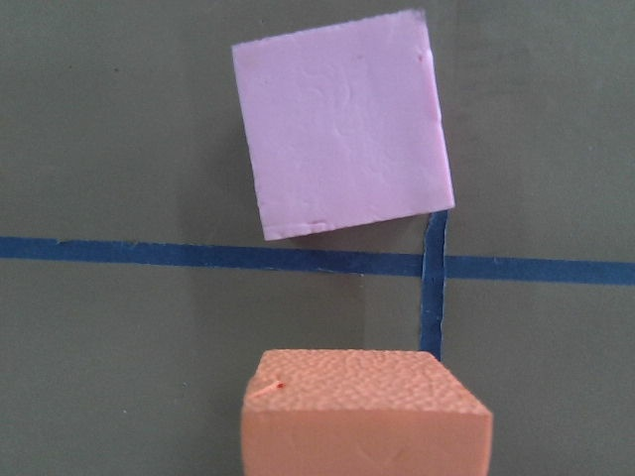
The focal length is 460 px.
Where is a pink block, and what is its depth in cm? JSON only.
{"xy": [341, 123], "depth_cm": 12.7}
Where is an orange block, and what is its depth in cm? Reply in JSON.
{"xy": [368, 417], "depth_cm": 8.9}
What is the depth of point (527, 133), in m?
0.175
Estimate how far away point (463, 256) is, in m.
0.177
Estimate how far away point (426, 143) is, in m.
0.126
